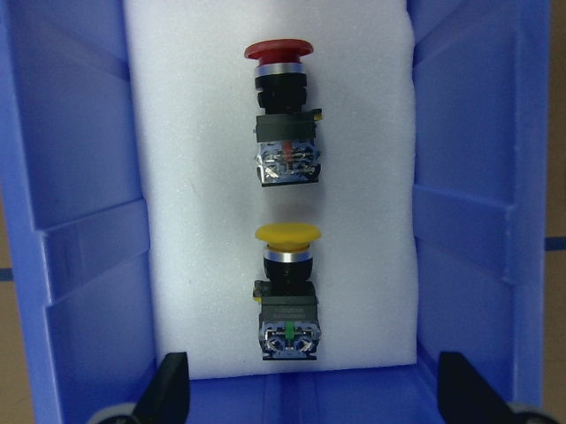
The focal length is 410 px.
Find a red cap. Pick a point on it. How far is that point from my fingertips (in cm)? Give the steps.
Where the fingertips would meet: at (317, 360), depth ≈ 16.0 cm
Red cap: at (286, 50), depth ≈ 21.6 cm
Forward = object depth − fingertip depth = 21.6 − 16.0 = 5.6 cm
Right of the fingertips ≈ -1.2 cm
Down from the fingertips ≈ -14.3 cm
Total distance = √(forward² + right² + down²) = √(5.6² + (-1.2)² + (-14.3)²) = 15.4 cm
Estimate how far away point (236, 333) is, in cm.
27.0
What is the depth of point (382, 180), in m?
0.256
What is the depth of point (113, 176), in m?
0.222
